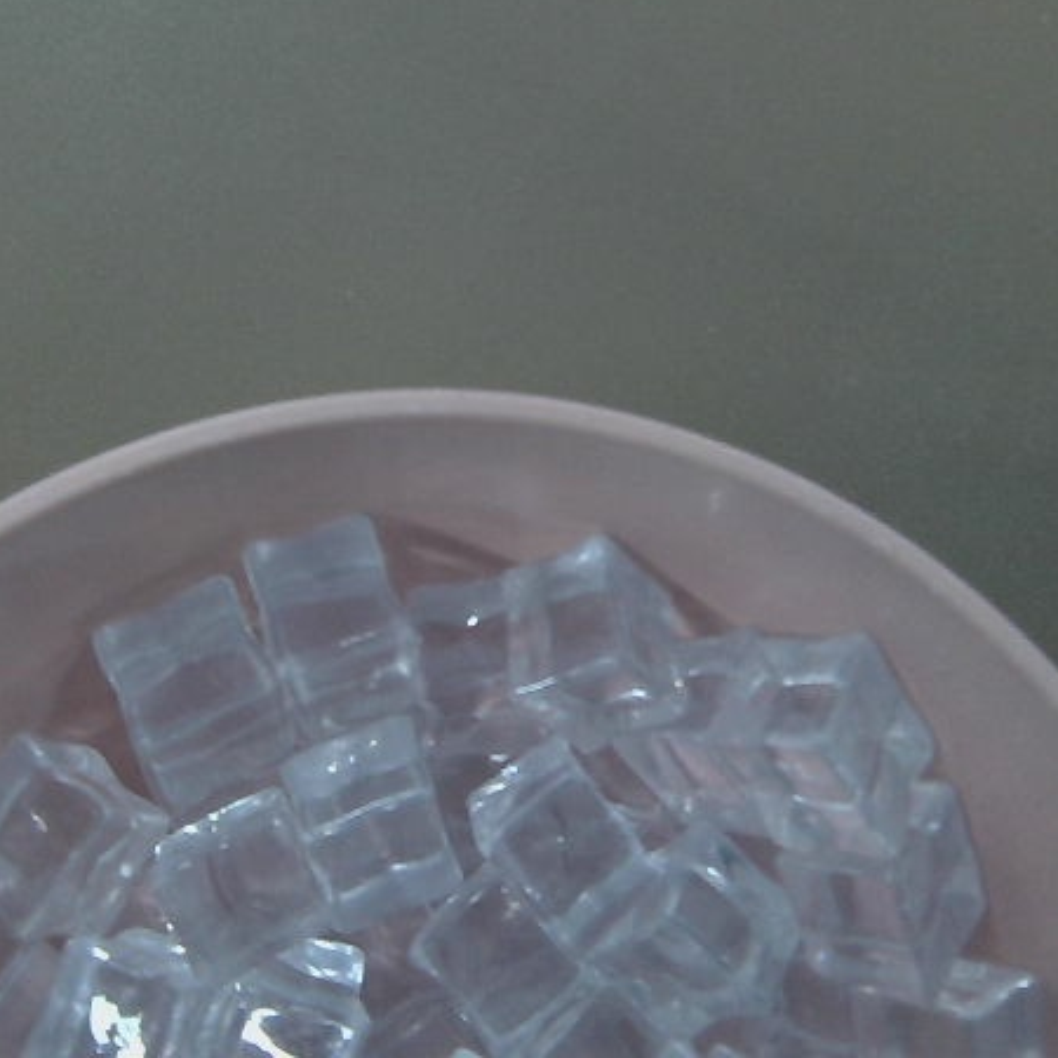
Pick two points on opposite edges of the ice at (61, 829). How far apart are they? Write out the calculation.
Real size ≈ 2.6 cm
Edge pixels: (2, 914), (106, 766)
Apparent size = √((106 − 2)² + (914 − 766)²) = 181 px
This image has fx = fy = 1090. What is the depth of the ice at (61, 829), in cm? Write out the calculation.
Depth = focal length × real size ÷ apparent size = 1090 × 2.6 ÷ 181 = 15.7 cm
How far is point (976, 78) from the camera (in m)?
0.266
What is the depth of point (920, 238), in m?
0.256
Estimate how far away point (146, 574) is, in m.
0.153
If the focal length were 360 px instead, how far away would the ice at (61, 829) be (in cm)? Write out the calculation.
Depth = focal length × real size ÷ apparent size = 360 × 2.6 ÷ 181 = 5.2 cm
